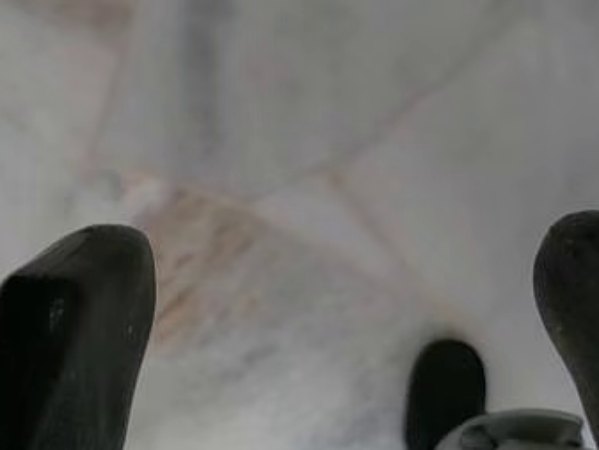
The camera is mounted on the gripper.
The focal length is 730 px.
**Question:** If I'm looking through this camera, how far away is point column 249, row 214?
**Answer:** It's about 72.3 centimeters away.

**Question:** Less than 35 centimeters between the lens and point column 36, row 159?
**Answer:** nope

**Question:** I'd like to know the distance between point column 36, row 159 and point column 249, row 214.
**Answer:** Just about 24.3 centimeters.

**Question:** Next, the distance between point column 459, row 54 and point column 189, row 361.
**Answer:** Straight line: 40.3 centimeters.

